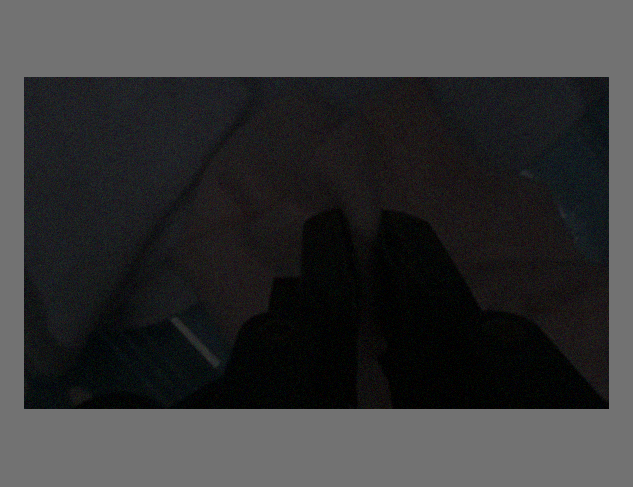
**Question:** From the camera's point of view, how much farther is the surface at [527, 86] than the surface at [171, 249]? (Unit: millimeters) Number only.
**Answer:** 20

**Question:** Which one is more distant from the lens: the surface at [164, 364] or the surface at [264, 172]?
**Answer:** surface at [164, 364]

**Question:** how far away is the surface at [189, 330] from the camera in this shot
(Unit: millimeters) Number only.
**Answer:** 160

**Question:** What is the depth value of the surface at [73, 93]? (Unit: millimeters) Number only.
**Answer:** 130

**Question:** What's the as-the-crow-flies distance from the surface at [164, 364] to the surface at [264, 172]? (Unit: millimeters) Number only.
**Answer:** 79

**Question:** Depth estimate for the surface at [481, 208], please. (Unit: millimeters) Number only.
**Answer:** 129

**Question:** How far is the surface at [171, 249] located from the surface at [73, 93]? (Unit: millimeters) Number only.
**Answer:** 49

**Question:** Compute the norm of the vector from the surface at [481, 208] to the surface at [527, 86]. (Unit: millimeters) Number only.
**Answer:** 54

